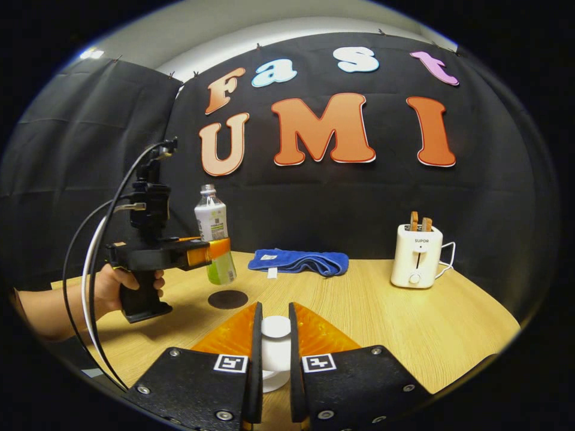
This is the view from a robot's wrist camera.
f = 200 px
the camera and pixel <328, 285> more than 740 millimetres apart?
no
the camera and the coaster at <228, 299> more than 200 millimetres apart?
yes
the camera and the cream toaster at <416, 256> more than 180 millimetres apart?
yes
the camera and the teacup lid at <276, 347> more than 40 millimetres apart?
yes
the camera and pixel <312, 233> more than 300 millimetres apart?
yes
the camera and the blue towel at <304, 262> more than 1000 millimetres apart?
no
